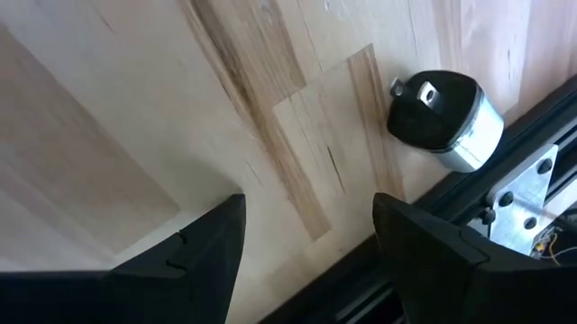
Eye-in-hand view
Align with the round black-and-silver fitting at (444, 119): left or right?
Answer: right
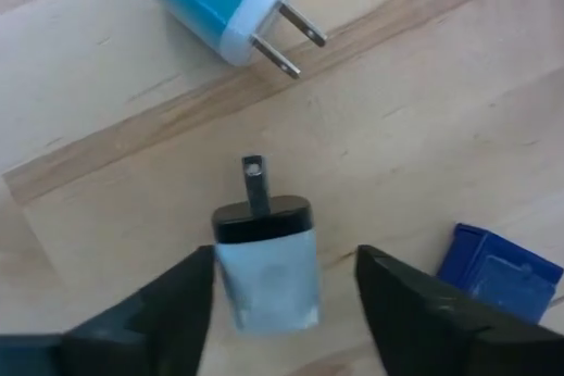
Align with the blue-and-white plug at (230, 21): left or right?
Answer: left
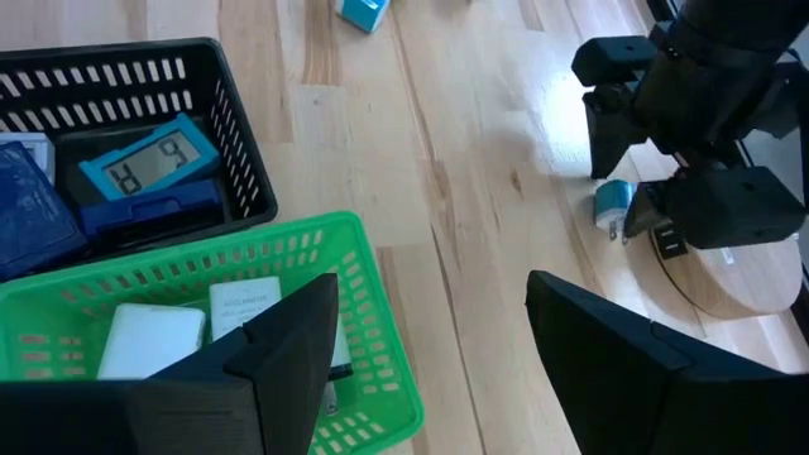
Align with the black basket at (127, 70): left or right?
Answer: left
